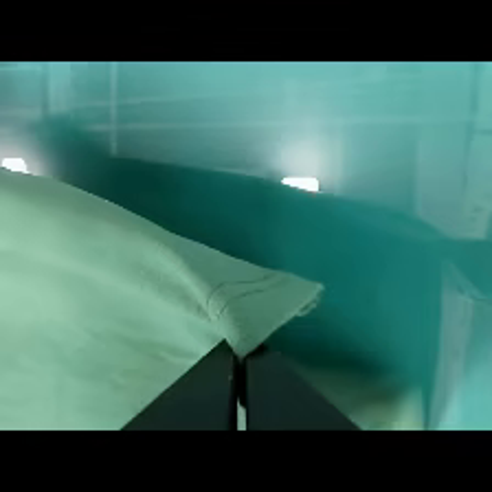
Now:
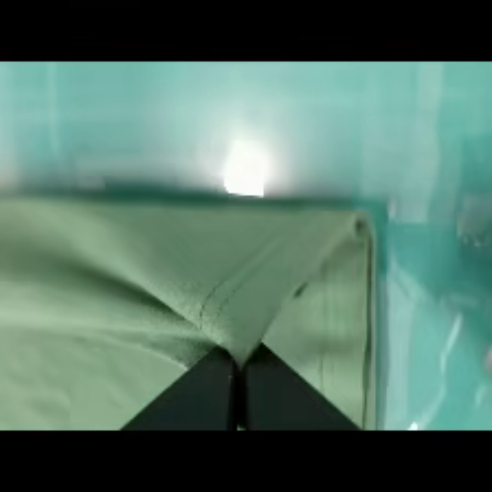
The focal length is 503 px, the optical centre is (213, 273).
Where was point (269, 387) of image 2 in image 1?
on the gripper
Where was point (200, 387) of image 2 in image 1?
on the gripper
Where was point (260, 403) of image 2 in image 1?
on the gripper
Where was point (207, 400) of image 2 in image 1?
on the gripper
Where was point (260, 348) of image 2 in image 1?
on the gripper
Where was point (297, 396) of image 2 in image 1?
on the gripper
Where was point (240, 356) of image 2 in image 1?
on the gripper
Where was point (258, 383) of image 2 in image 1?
on the gripper
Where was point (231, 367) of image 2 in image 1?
on the gripper
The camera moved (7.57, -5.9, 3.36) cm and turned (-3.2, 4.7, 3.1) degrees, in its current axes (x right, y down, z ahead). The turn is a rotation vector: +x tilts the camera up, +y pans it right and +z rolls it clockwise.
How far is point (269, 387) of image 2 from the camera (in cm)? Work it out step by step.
In image 1: it moves with the camera, so can't triangulate
Depth ≈ 12.8 cm
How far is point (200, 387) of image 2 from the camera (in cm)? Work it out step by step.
In image 1: it moves with the camera, so can't triangulate
Depth ≈ 12.4 cm
